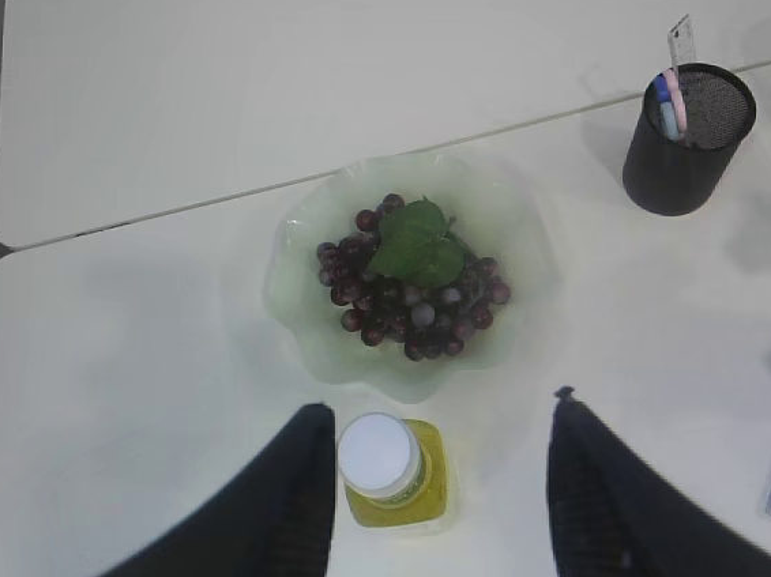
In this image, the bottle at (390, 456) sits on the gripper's left.
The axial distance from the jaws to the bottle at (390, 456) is 17.7 cm.
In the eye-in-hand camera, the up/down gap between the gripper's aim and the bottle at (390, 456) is 13.0 cm down.
